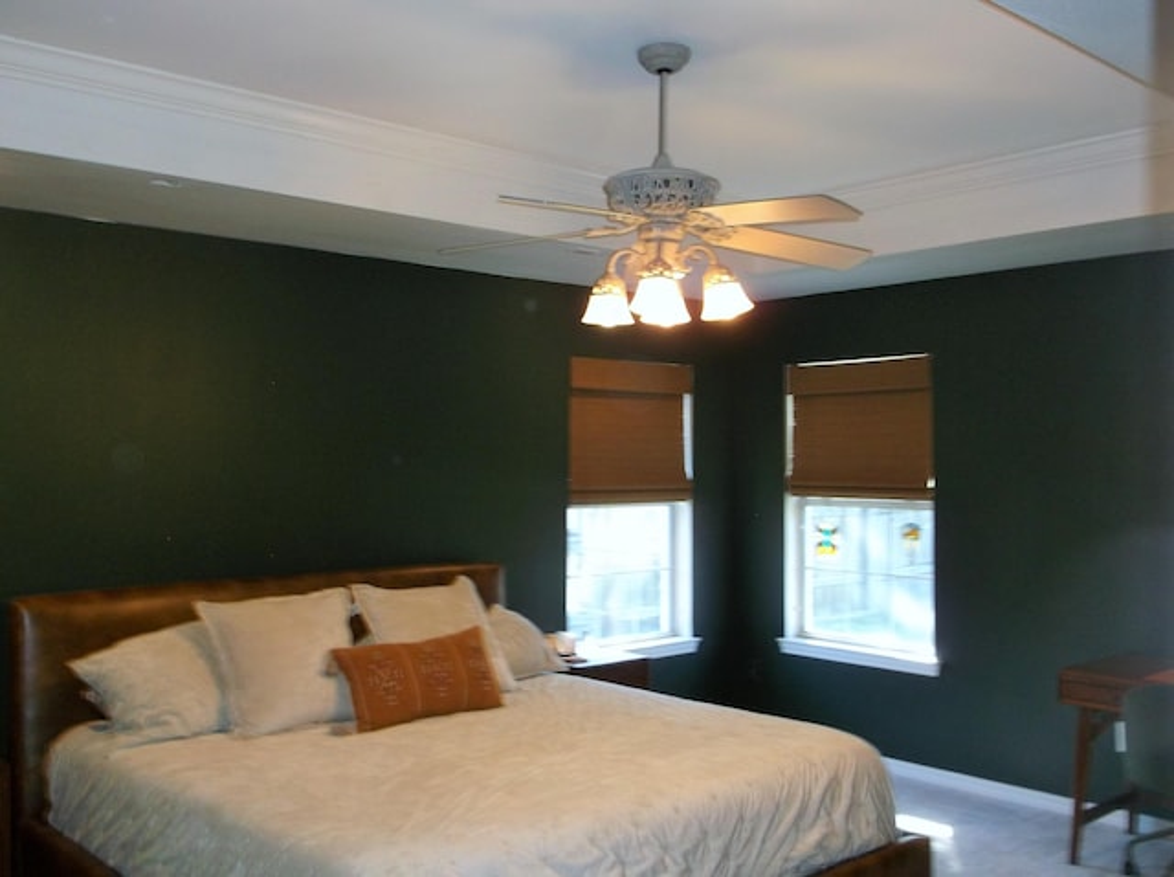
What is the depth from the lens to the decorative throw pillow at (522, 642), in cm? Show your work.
Edge pixels: (499, 604), (533, 677)
Physical size across the line of sight ≈ 31.8 cm
Size in pixels = √((533 − 499)² + (677 − 604)²) = 81 px
Focal length ≈ 1110 px
Depth = focal length × physical size ÷ size in pixels = 1110 × 31.8 ÷ 81 = 435.8 cm
